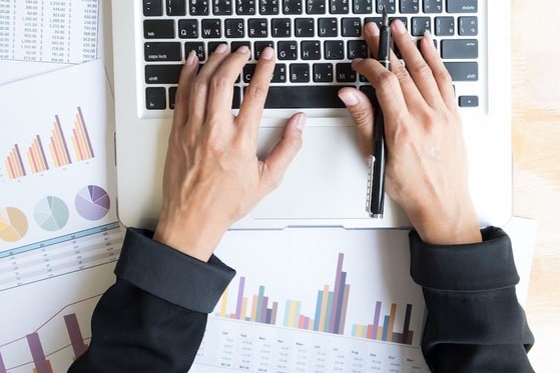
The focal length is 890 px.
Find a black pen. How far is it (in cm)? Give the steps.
Pixel: (379, 136)
Opposite edges: (373, 216), (387, 14)
Span in pixels = √((387 − 373)² + (216 − 14)²) = 202 px
Real span ≈ 16.0 cm
Depth = focal length × real span ÷ span in pixels = 890 × 16.0 ÷ 202 = 70.5 cm
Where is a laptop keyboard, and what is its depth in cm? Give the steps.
Pixel: (306, 30)
Opposite edges: (143, 36), (477, 27)
Span in pixels = √((477 − 143)² + (36 − 27)²) = 334 px
Real span ≈ 27.0 cm
Depth = focal length × real span ÷ span in pixels = 890 × 27.0 ÷ 334 = 71.9 cm
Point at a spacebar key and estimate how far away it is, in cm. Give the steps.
Pixel: (304, 97)
Opposite edges: (265, 99), (338, 96)
Span in pixels = √((338 − 265)² + (99 − 96)²) = 73 px
Real span ≈ 5.8 cm
Depth = focal length × real span ÷ span in pixels = 890 × 5.8 ÷ 73 = 70.7 cm
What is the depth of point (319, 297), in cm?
76.8
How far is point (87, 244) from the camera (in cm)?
77.1
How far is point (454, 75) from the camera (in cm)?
72.1
